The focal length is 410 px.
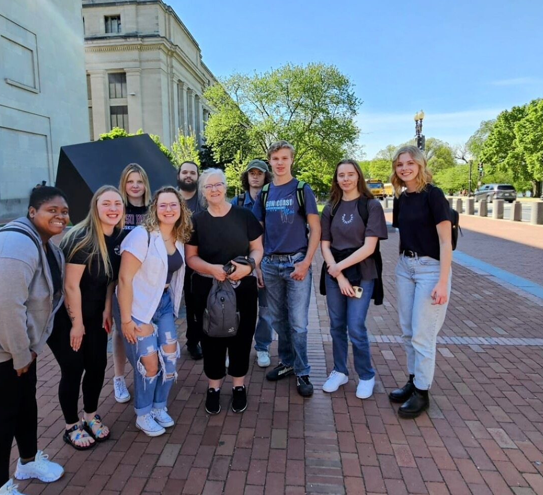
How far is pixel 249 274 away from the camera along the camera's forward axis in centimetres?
316

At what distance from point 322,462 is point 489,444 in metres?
1.21

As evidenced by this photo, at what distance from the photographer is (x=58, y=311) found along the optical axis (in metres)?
2.60

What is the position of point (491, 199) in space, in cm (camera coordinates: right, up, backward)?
(2074, 458, -3896)

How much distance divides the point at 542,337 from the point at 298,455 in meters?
3.88

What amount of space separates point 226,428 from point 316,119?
95.6 feet

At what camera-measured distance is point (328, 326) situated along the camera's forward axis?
18.6 ft

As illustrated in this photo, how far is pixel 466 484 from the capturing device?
8.37 feet

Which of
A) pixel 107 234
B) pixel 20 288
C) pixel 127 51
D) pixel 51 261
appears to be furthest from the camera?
pixel 127 51

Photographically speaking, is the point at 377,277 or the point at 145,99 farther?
the point at 145,99

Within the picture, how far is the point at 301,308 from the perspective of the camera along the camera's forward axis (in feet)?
11.7

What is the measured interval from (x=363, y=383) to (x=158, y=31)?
159 feet

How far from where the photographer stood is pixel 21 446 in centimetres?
248

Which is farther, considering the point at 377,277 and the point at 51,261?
the point at 377,277

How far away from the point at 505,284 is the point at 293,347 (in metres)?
5.92

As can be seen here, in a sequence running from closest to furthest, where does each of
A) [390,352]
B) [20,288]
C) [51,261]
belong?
[20,288], [51,261], [390,352]

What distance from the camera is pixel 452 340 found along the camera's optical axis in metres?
5.00

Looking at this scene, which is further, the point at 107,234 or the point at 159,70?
the point at 159,70

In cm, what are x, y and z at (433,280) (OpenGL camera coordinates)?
(124, -25, -317)

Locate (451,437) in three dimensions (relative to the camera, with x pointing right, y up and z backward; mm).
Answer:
(1306, -1383, -3038)

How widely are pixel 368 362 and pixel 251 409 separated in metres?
1.10

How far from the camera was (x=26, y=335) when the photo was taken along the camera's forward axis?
6.74 feet

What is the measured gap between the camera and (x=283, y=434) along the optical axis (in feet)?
10.1
